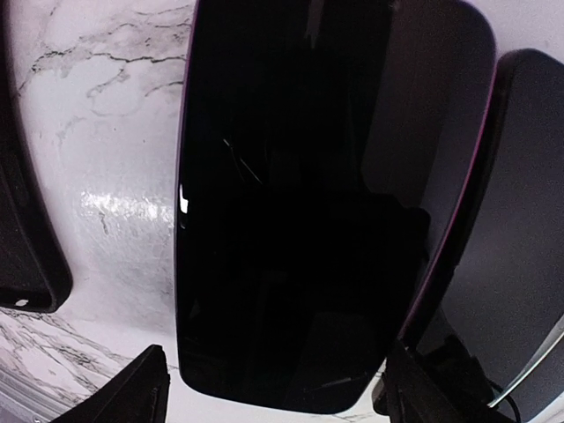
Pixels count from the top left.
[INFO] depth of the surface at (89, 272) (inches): 4
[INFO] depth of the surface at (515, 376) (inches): 4
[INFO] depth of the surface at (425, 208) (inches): 3
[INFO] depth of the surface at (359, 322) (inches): 3
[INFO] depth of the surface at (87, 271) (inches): 4
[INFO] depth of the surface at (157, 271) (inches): 4
